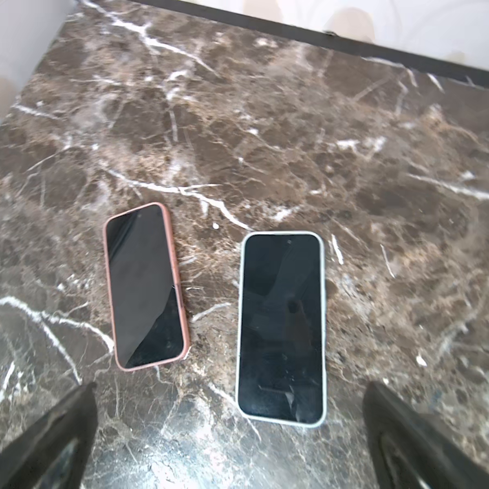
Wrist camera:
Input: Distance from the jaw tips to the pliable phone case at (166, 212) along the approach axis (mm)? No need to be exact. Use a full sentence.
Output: Ignoring sideways offset, the pliable phone case at (166, 212) is ahead of the fingertips along the gripper's pointing direction by 208 mm.
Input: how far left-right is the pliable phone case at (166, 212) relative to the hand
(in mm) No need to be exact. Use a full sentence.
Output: In the left-right direction, the pliable phone case at (166, 212) is displaced from the claw by 63 mm left.
